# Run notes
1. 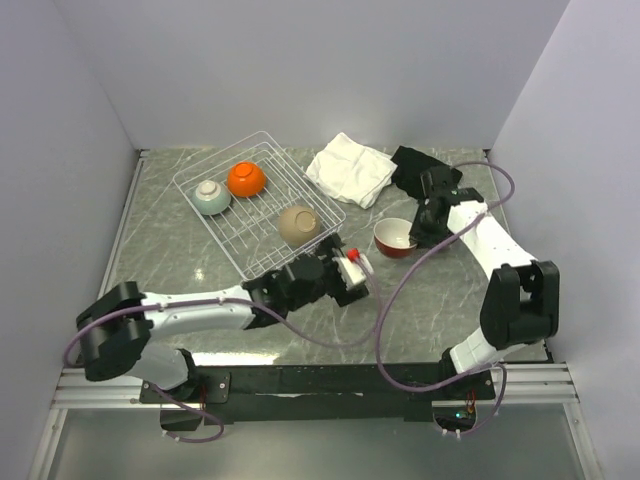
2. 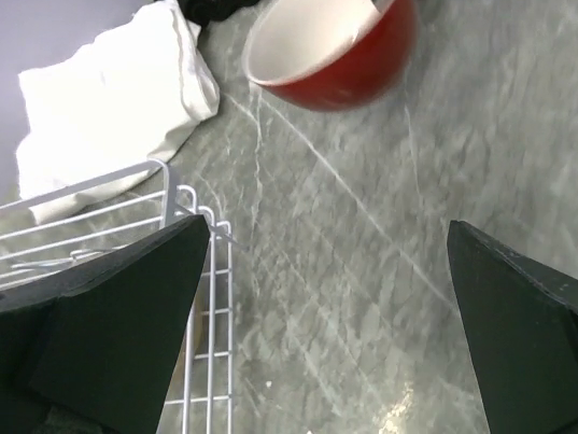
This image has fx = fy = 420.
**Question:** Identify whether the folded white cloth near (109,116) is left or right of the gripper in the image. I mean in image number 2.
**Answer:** left

